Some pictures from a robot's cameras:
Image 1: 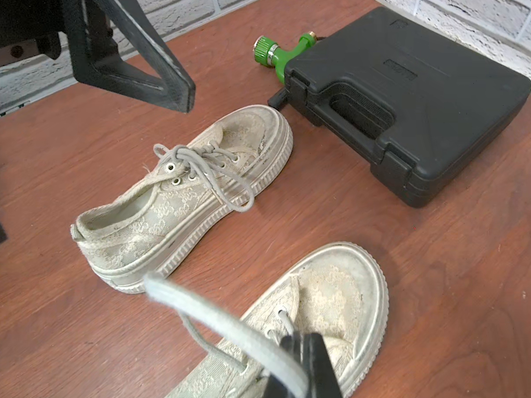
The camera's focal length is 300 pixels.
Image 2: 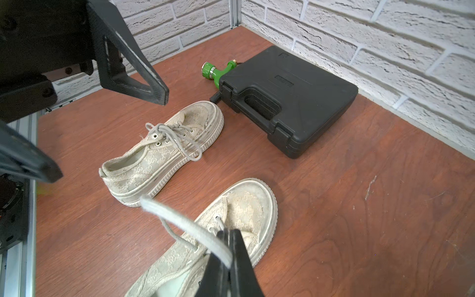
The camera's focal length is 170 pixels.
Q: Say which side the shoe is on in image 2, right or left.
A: left
